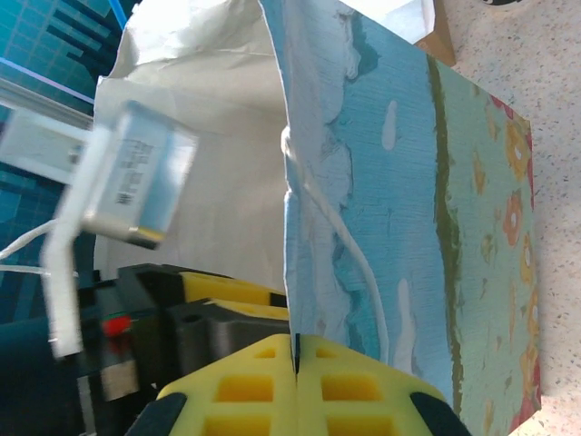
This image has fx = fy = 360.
Which object has the greater depth, the surface at (x=439, y=304) or the surface at (x=103, y=193)? Answer: The surface at (x=439, y=304).
Find the distance between the surface at (x=439, y=304) and the surface at (x=327, y=102). (in inches) Answer: Roughly 4.3 inches.
What is the distance between the camera and the surface at (x=564, y=55)? (in inches) Answer: Roughly 12.3 inches.
which is nearer, the surface at (x=461, y=182) or the surface at (x=286, y=401) Answer: The surface at (x=286, y=401).
Depth reading at the surface at (x=140, y=404)? (in inches) Answer: Roughly 4.2 inches.
